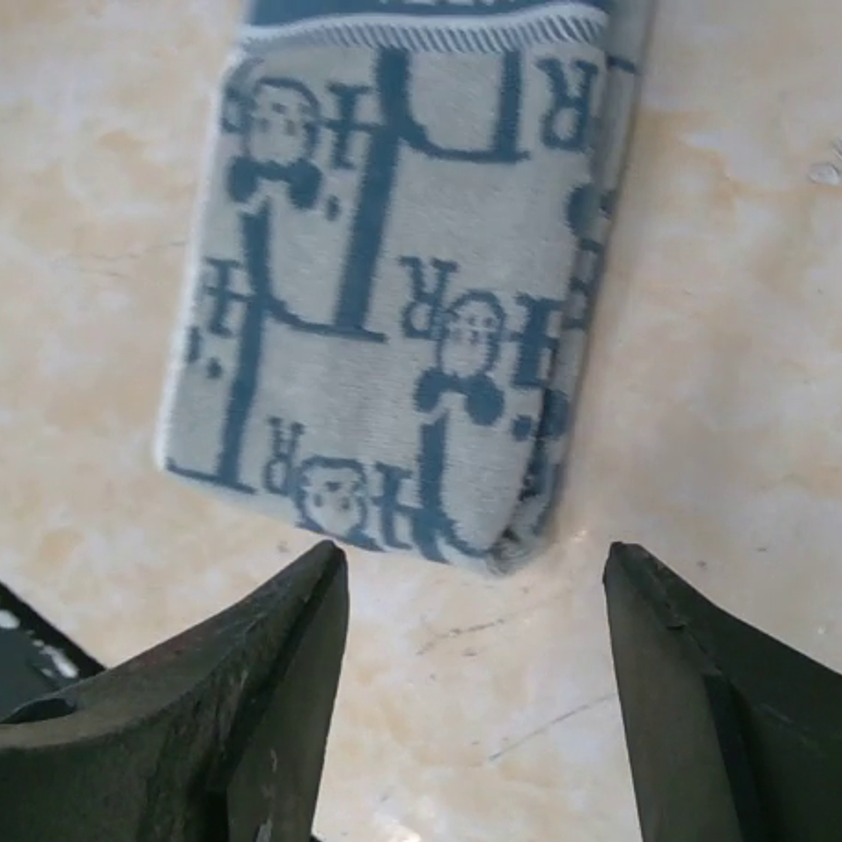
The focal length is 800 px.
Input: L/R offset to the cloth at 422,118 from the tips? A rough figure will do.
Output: 2 cm left
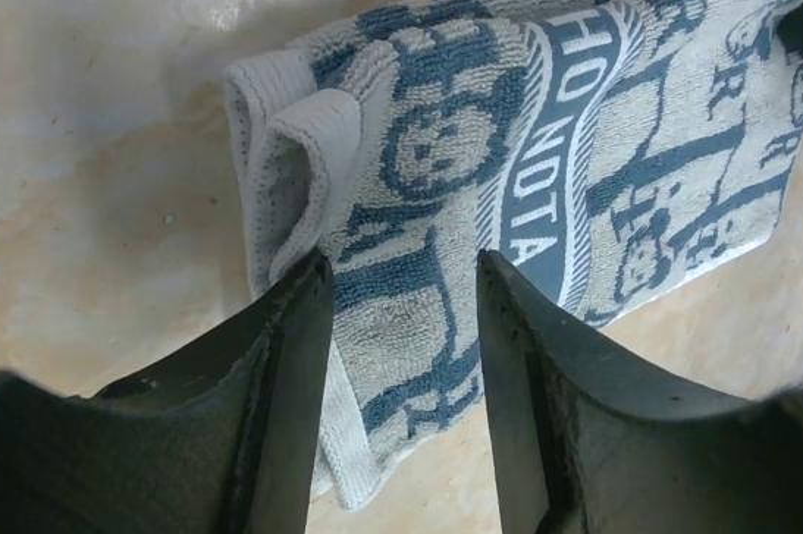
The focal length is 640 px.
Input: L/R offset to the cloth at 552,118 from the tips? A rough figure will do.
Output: 4 cm right
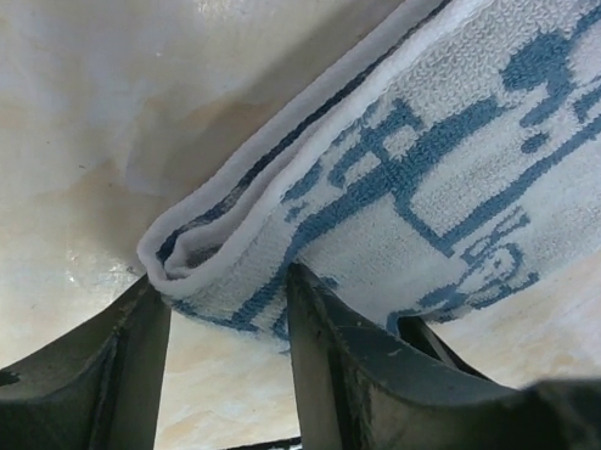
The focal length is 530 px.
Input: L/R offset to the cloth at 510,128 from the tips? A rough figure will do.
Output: 7 cm right
